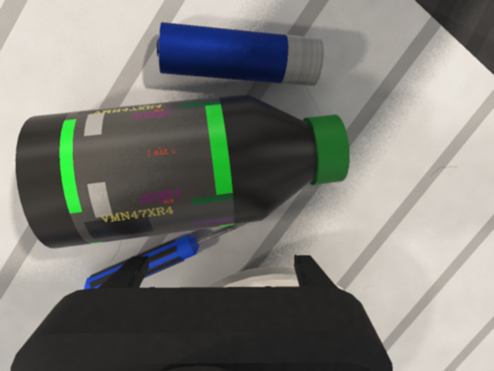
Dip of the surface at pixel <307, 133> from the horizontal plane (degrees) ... 53
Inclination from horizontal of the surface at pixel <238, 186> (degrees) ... 7
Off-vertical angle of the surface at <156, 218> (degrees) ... 62
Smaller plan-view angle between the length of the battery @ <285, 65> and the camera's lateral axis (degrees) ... 5
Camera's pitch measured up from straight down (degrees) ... 19
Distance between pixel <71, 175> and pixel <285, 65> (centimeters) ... 10
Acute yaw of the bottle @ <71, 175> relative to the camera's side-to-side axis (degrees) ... 5
